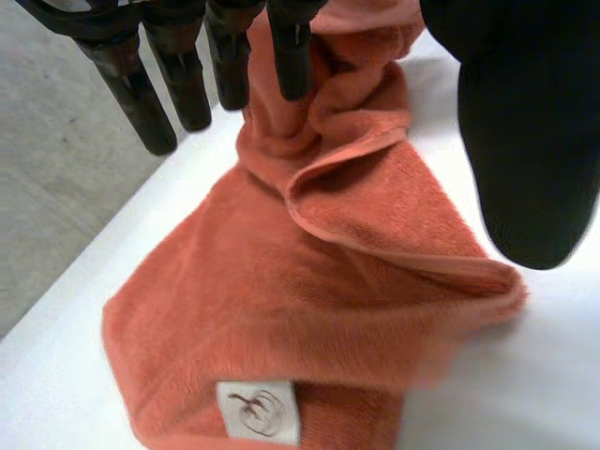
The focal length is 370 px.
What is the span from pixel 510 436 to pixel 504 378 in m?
0.027

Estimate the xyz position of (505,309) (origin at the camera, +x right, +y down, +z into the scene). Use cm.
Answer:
(11.2, 4.5, 20.0)

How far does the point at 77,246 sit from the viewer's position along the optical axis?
68.3 cm

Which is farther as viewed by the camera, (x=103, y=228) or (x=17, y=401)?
(x=103, y=228)

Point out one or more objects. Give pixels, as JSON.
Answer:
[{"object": "white label", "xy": [258, 411]}]

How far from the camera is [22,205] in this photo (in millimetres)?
623

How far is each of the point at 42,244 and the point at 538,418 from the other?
0.744m

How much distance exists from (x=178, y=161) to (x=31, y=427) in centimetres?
47.8

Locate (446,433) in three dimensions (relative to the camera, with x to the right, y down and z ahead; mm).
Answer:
(72, 101, 180)

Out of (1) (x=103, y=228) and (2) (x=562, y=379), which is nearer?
(2) (x=562, y=379)

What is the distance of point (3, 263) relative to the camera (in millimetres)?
610

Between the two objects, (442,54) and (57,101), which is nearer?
(442,54)

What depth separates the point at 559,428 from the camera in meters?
0.162

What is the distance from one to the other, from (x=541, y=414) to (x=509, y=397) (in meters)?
0.014

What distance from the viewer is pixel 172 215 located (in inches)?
20.55

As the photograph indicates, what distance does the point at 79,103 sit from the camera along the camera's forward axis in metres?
0.673

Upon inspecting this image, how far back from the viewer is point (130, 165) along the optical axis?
74.1 centimetres

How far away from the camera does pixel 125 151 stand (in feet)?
2.399
